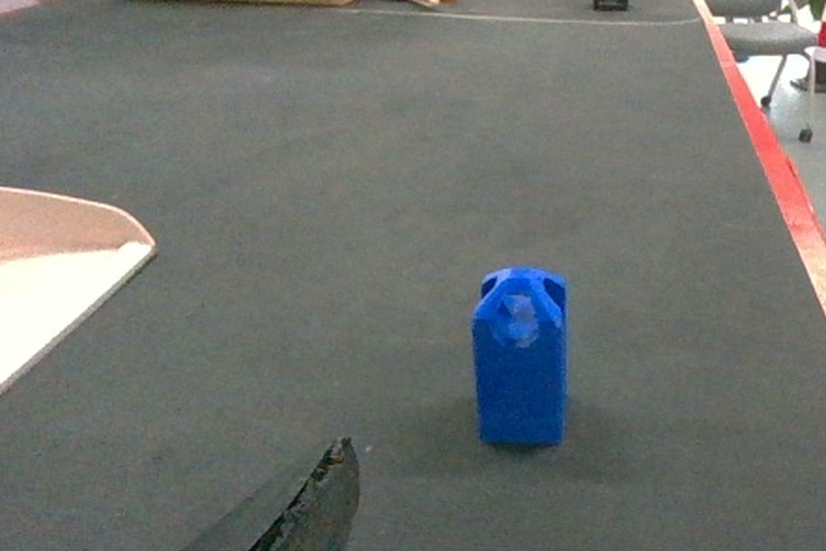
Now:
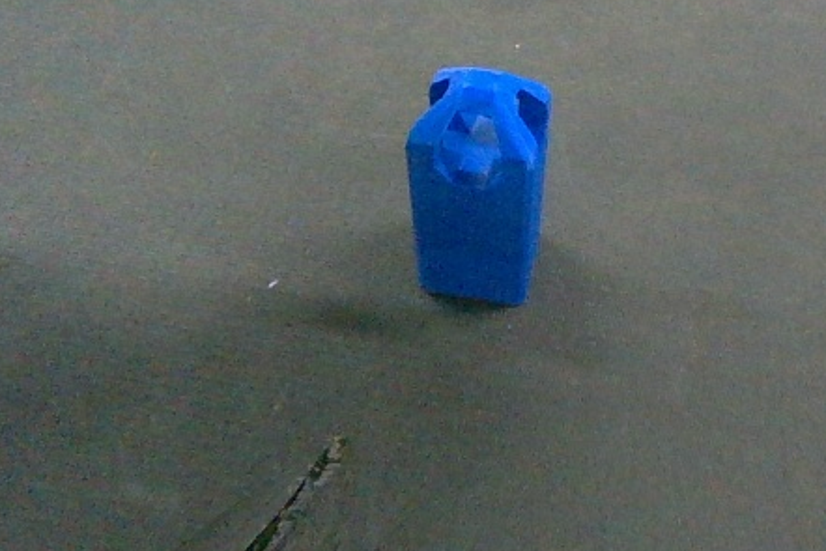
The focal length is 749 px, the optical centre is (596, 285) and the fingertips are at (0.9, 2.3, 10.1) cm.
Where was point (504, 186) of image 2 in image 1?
[541, 343]
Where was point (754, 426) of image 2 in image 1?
[750, 509]
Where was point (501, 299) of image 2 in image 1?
[544, 440]
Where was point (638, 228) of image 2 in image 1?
[641, 382]
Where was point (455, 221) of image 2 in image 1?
[506, 380]
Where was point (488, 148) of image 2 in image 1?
[527, 323]
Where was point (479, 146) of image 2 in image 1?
[520, 322]
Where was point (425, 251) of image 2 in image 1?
[484, 408]
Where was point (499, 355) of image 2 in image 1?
[547, 481]
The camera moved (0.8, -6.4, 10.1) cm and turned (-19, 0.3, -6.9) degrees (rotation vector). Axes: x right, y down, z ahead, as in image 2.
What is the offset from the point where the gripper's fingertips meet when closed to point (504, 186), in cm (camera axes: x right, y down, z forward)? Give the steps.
Match in image 1: (541, 343)
Lens distortion: small
Without the rotation = (541, 343) rotated by (19, -0.3, 6.9) degrees = (544, 83)
Parallax in y = 83 − 186 = -103 px
Pixels from centre = 83 − 285 = -202 px
Depth = (focal length × move down − pixels from centre × move ahead) ÷ parallax = (749 × (-6.4) − (-202) × 10.1) ÷ (-103) = (-4793.6 − (-2040.2)) ÷ (-103) = -2753.4 ÷ (-103) = 26.7 cm
Right of the camera = (x − centre x) × depth ÷ focal length = (504 − 596) × 26.7 ÷ 749 = -3.3 cm
Down from the camera = (y − centre y) × depth ÷ focal length = (186 − 285) × 26.7 ÷ 749 = -3.5 cm
From the fingertips = (right, down, depth) − fingertips = (-3.3, -3.5, 26.7) − (0.9, 2.3, 10.1) = (-4.2, -5.8, 16.6) cm
If I closed now, would that point be between the fingertips? no
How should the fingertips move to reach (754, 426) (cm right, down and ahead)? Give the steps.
Match in image 1: (750, 509)
Lens distortion: small
Without the rotation = (750, 509) rotated by (19, -0.3, 6.9) degrees = (727, 270)
Parallax in y = 270 − 426 = -156 px
Pixels from centre = 270 − 285 = -15 px
Depth = (focal length × move down − pixels from centre × move ahead) ÷ parallax = (749 × (-6.4) − (-15) × 10.1) ÷ (-156) = (-4793.6 − (-151.5)) ÷ (-156) = -4642.1 ÷ (-156) = 29.8 cm
Right of the camera = (x − centre x) × depth ÷ focal length = (754 − 596) × 29.8 ÷ 749 = 6.3 cm
Down from the camera = (y − centre y) × depth ÷ focal length = (426 − 285) × 29.8 ÷ 749 = 5.6 cm
From the fingertips = (right, down, depth) − fingertips = (6.3, 5.6, 29.8) − (0.9, 2.3, 10.1) = (5.4, 3.3, 19.7) cm
If I closed now, would that point be between the fingertips? no
